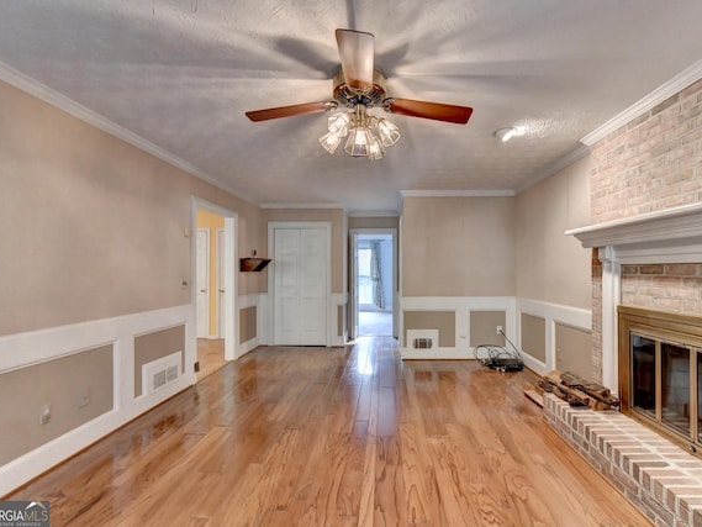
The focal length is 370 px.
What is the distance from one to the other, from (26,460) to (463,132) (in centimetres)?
354

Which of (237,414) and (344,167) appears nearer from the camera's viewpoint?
(237,414)

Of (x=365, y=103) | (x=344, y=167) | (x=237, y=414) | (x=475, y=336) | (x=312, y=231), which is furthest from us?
(x=312, y=231)

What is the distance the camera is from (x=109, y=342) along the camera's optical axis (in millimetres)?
2843

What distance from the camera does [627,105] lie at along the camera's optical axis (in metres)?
2.38

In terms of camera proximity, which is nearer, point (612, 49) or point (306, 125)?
point (612, 49)

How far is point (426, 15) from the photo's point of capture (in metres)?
1.58

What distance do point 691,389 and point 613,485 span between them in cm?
70

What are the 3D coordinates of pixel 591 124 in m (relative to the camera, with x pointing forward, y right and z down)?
(2.68, 1.80, -1.04)

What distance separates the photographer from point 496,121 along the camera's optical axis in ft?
8.70

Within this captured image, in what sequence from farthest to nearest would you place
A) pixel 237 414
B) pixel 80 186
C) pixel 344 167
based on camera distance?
1. pixel 344 167
2. pixel 237 414
3. pixel 80 186

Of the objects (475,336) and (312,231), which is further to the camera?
(312,231)

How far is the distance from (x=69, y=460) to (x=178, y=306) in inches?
61.1

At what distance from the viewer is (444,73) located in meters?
2.02

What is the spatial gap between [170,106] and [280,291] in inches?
153

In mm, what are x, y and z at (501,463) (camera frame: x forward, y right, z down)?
(2298, 958, 1267)

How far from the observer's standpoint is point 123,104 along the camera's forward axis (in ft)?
8.15

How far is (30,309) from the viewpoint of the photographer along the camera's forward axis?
7.36 feet

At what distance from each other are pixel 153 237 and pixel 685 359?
13.1 ft

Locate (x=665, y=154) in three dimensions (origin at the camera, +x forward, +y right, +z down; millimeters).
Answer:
(2208, 1957, -674)

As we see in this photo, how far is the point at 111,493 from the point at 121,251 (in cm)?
169

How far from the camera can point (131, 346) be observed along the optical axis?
307 cm

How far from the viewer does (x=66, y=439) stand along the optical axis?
245cm
